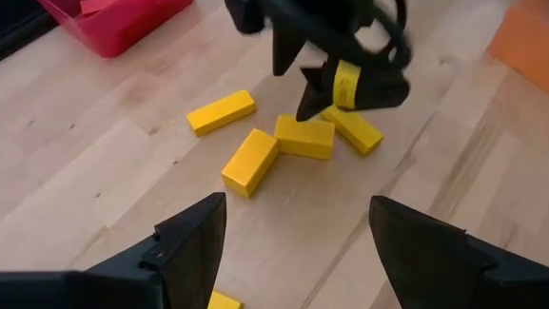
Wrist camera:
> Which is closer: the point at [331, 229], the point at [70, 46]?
The point at [331, 229]
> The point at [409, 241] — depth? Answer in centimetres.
Approximately 8.1cm
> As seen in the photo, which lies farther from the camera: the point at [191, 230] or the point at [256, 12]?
The point at [256, 12]
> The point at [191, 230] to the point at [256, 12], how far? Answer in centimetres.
Approximately 15.4cm
